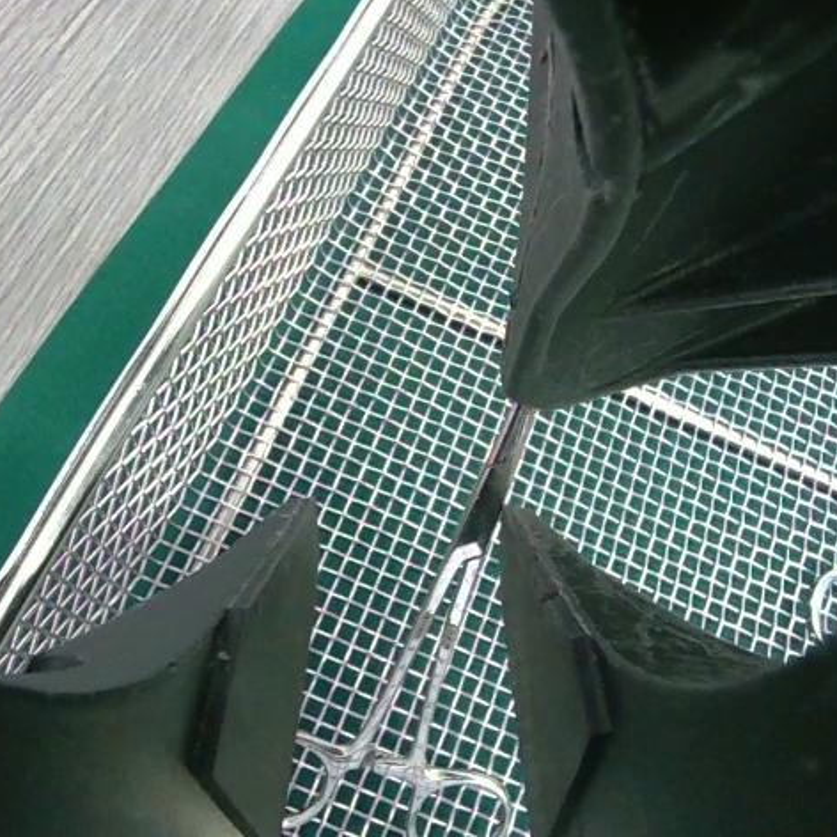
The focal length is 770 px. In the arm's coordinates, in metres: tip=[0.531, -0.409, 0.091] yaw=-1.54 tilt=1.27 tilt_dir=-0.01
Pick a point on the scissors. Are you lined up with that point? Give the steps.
Scissors: at (355, 756)
Going straight down, the gripper lands at: (407, 508)
Offset right in the picture ≈ -0.004 m
Offset up in the picture ≈ -0.047 m
Picture right, in the arm's axes = (cos(yaw), sin(yaw)) = (cos(-1.54), sin(-1.54)) = (0.031, -1.000)
Picture up, in the arm's axes = (-sin(yaw), cos(yaw)) = (1.000, 0.031)
Move = offset right · picture right + offset up · picture up = -0.004 · (0.031, -1.000) + (-0.047) · (1.000, 0.031) = (-0.047, 0.003) m
Target = tip + move = (0.531, -0.409) + (-0.047, 0.003) = (0.484, -0.406) m
Distance to move = √((-0.047)² + 0.003²) = 0.047 m
Lined up (within 0.02 m)? 0.047 ≥ 0.02, so no
